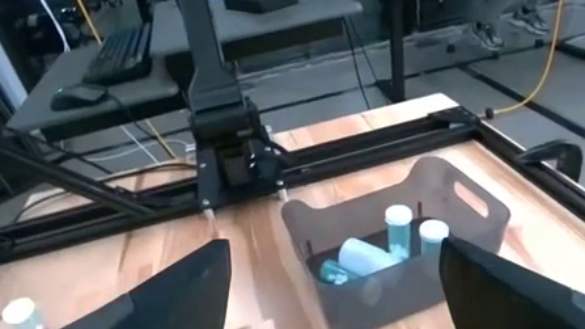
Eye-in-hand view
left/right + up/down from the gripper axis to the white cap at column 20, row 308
Left 11.2 in, then down 8.0 in

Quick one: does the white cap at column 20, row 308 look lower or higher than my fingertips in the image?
Lower

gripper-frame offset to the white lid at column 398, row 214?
Right 3.4 in, then down 5.0 in, then forward 11.7 in

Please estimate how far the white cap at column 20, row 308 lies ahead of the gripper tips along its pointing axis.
9.5 in

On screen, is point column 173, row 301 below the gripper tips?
Yes

